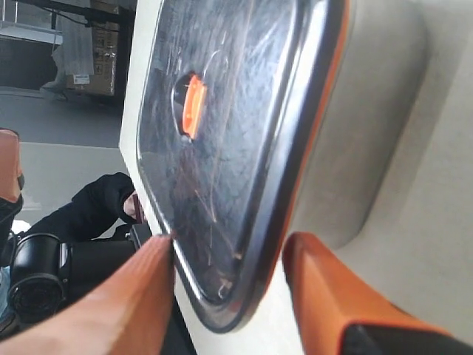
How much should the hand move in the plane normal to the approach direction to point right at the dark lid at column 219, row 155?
left 0.6cm, up 2.3cm

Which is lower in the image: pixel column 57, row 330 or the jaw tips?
pixel column 57, row 330

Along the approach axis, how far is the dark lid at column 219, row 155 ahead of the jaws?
3.8cm

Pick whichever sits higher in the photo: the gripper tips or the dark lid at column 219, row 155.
the dark lid at column 219, row 155

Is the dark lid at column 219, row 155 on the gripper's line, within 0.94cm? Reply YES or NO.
NO

